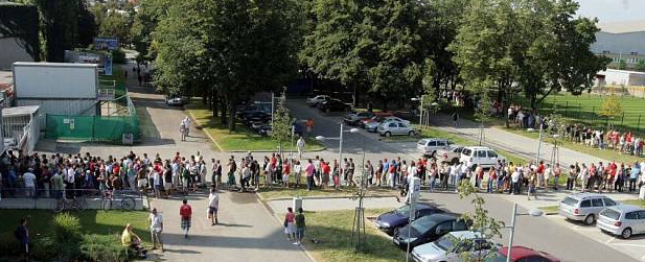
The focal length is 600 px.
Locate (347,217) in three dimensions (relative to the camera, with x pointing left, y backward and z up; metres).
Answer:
(-1.01, -23.96, -3.51)

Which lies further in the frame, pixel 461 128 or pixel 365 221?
pixel 461 128

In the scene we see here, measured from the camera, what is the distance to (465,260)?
45.8 feet

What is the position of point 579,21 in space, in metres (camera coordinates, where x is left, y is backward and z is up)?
(-21.37, -49.42, 9.12)

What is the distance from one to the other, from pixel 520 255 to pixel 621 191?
1677 cm

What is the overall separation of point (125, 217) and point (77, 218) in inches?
78.3

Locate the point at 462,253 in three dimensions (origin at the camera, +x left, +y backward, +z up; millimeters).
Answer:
(-3319, -13994, -2897)

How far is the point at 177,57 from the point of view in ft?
133

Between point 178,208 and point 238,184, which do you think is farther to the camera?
point 238,184

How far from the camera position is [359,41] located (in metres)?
51.7

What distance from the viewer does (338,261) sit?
1923 centimetres

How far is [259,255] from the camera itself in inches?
764

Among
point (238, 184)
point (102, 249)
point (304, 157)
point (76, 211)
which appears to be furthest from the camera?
point (304, 157)

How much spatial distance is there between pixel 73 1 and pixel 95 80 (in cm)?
2095

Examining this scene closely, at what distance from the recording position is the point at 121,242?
18.8 m

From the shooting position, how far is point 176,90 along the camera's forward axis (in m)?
42.1

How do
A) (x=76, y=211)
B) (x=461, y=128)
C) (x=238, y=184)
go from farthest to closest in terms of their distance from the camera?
(x=461, y=128) > (x=238, y=184) > (x=76, y=211)

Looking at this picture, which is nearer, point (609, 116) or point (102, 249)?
point (102, 249)

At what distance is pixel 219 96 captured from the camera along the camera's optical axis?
46029 mm

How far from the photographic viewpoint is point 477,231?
48.5 feet

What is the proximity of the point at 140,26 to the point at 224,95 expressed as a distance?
4102 centimetres

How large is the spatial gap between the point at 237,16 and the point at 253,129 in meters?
8.09

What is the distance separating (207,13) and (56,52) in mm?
23403
